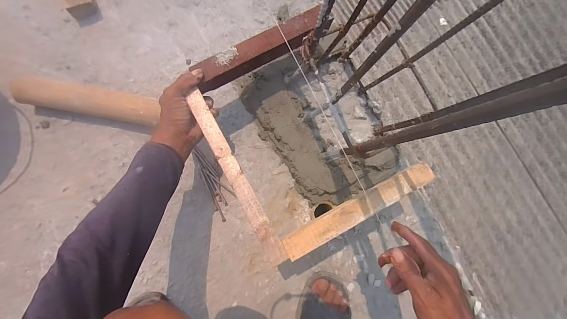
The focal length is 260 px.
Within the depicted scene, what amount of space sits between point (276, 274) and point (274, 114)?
344mm

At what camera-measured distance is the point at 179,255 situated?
54.4 cm

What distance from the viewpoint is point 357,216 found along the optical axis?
41.2 cm

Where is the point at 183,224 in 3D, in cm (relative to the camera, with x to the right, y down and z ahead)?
(-21.3, 13.7, 54.8)

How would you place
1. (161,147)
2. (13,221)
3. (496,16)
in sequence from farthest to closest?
(496,16), (13,221), (161,147)

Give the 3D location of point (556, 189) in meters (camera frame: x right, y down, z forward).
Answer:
(1.732, 0.191, 1.643)

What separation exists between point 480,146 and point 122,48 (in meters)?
1.868

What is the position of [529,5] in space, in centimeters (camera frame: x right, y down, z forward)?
(175.9, -110.3, 184.2)

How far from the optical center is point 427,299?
29.3cm

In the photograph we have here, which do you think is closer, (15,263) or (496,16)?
(15,263)

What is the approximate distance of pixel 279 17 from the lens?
583 mm

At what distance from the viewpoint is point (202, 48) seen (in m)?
0.569

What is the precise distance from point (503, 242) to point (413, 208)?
135.6 cm

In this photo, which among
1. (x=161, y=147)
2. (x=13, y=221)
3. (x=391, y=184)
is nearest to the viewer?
(x=161, y=147)

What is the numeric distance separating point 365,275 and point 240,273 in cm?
27.4

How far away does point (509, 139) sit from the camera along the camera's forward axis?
63.68 inches

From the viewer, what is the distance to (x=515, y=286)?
4.871 feet

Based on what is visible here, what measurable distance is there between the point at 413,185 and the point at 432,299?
188 millimetres

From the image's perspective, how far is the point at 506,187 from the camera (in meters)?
1.561

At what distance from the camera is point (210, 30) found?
578 mm

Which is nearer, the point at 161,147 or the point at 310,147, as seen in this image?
the point at 161,147

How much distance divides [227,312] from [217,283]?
2.56 inches

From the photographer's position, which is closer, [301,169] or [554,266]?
[301,169]
